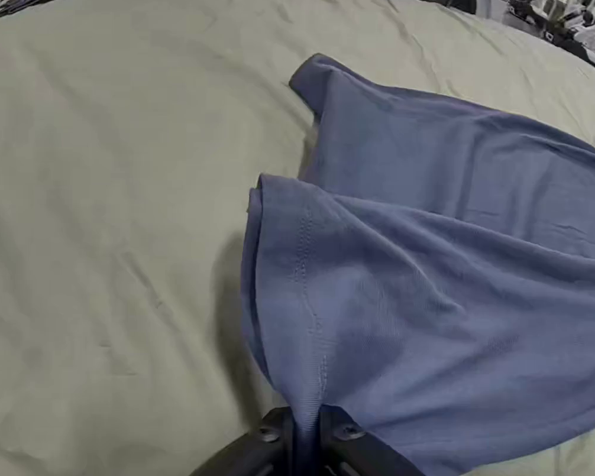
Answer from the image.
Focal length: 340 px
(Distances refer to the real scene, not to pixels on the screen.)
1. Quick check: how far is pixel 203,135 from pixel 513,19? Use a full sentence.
The actual distance between pixel 203,135 and pixel 513,19 is close to 663.6 centimeters.
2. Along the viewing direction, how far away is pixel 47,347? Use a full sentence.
From where the picture was taken, pixel 47,347 is about 13.5 centimeters away.
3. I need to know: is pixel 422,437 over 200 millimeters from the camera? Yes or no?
no
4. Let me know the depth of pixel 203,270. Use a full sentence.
The range from the camera to pixel 203,270 is 17.3 centimeters.
